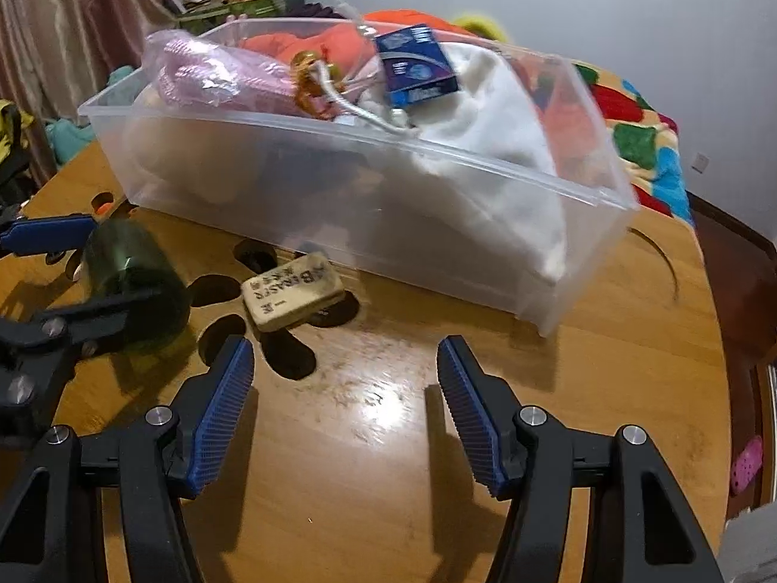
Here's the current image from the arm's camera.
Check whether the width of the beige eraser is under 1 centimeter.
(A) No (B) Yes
(A) No
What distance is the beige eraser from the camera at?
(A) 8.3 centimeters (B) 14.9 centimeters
(B) 14.9 centimeters
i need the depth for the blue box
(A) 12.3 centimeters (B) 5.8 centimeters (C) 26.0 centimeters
(A) 12.3 centimeters
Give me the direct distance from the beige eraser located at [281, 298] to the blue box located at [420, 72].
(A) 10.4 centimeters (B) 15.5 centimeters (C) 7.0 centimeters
(A) 10.4 centimeters
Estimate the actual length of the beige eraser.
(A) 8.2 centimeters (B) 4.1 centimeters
(B) 4.1 centimeters
